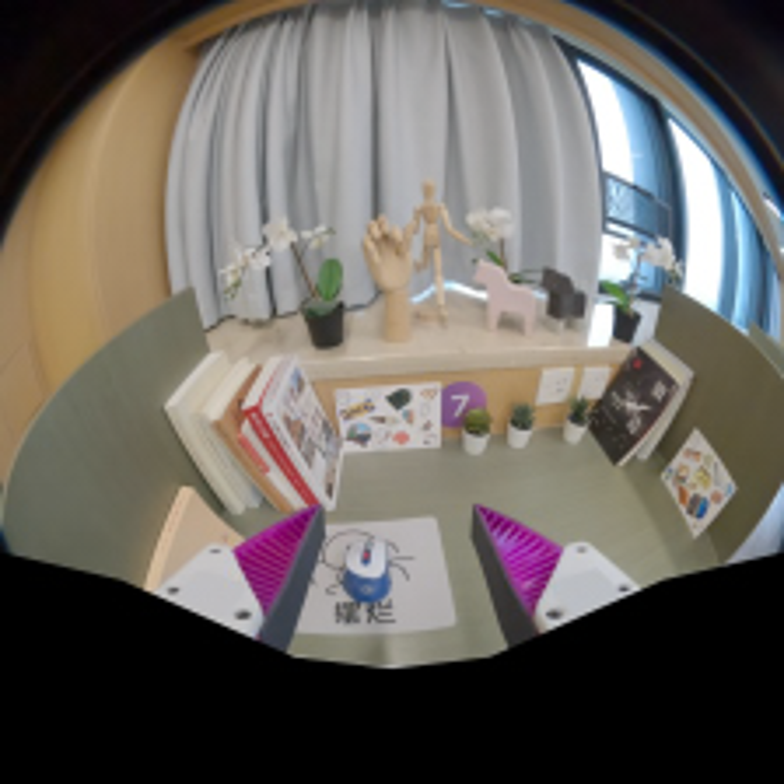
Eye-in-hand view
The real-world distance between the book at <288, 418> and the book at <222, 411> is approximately 0.106 m.
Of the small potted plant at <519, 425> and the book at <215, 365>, the book is taller.
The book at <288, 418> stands 0.238 m high.
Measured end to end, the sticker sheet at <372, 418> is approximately 0.208 m.
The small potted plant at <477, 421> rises 0.089 m from the work surface.
